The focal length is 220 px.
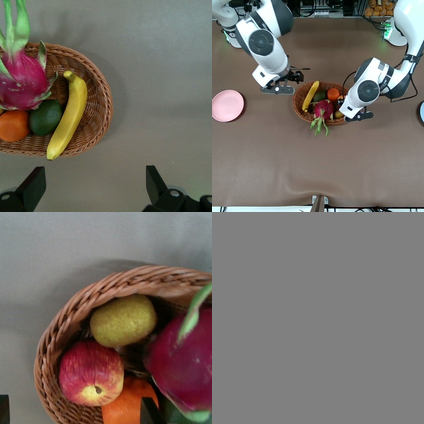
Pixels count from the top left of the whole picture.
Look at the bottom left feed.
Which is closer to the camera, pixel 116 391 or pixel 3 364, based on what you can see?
pixel 116 391

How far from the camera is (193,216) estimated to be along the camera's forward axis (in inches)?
9.46

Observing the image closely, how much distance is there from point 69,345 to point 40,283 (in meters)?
0.08

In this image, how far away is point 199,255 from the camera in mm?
256

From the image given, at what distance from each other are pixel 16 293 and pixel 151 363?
0.575 feet

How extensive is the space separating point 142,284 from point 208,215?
0.11 metres

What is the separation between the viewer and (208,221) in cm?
24.3

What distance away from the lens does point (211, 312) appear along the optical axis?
0.20m

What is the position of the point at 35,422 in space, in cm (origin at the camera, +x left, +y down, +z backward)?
(11.3, 16.8, -34.2)

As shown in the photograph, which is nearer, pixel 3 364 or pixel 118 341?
pixel 118 341

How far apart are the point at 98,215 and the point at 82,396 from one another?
19.1 cm

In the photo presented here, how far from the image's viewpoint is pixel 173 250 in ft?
0.83

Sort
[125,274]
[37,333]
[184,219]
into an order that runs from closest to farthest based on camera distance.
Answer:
[125,274] < [184,219] < [37,333]

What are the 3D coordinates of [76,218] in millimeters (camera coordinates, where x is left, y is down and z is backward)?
(31, -105, -236)

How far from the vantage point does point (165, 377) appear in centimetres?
20.8

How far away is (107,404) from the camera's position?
0.25 metres

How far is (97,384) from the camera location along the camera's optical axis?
0.22 m
